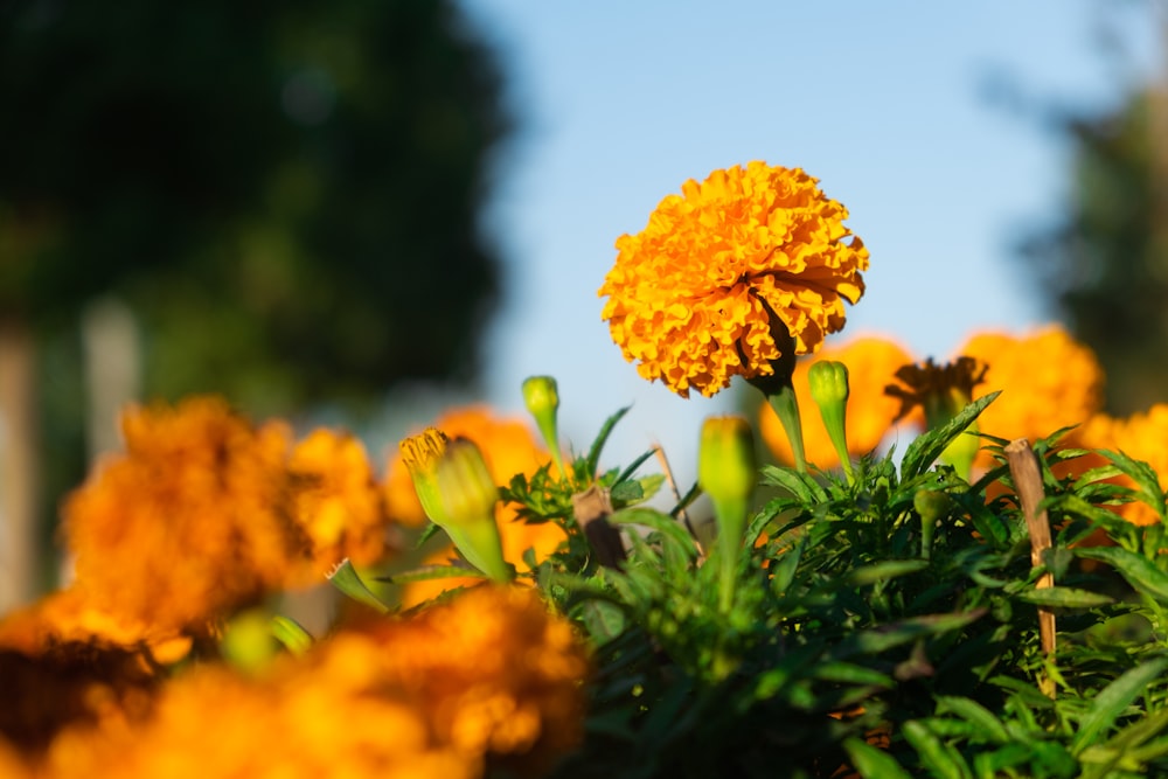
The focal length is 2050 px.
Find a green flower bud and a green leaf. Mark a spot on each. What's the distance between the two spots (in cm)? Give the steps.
Green flower bud: pixel (728, 491), depth ≈ 49.9 cm
Green leaf: pixel (902, 633), depth ≈ 47.0 cm
Offset in the image plane ≈ 4.9 cm
Depth offset = 49.9 − 47.0 = 2.9 cm
Straight-line distance = √(offset in the image plane² + depth offset²) = √(4.9² + 2.9²) = 5.7 cm
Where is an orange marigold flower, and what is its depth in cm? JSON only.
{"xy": [732, 278], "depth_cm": 63.6}
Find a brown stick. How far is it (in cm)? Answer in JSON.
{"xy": [1036, 531], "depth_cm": 52.4}
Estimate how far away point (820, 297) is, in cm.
64.6
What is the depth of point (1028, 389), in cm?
87.2
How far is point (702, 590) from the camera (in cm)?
49.3
